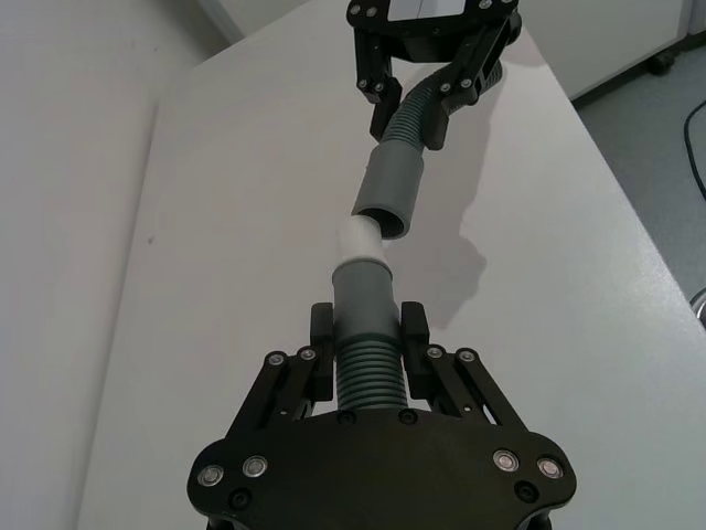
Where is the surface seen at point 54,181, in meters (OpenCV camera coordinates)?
(-0.342, -0.098, 0.495)

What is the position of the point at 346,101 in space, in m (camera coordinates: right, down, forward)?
(-0.006, -0.182, 0.475)

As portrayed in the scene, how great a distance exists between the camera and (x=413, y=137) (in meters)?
0.211

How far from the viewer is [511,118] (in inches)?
14.29

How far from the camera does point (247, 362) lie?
1.239ft

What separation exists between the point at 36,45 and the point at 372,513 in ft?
2.133

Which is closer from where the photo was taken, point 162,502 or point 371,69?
point 371,69

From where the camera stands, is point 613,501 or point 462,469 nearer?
point 462,469

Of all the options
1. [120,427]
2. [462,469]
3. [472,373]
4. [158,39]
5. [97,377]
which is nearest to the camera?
[462,469]

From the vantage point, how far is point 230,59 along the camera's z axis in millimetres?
662

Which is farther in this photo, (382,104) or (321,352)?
(382,104)

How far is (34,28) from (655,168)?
1.330 m

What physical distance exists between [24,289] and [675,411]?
530mm

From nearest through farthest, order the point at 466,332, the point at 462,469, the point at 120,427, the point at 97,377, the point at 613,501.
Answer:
the point at 462,469, the point at 613,501, the point at 466,332, the point at 120,427, the point at 97,377

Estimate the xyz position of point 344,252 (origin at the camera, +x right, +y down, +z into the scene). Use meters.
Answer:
(-0.003, -0.006, 0.183)

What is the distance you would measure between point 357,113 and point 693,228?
0.988 metres

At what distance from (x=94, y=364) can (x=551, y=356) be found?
0.452 m

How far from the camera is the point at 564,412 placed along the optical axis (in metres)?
0.248

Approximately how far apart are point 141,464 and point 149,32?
0.696 metres

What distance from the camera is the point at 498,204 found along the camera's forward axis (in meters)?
0.332

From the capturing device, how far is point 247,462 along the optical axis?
106 mm

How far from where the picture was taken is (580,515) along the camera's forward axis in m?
0.222

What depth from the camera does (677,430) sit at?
0.221 m
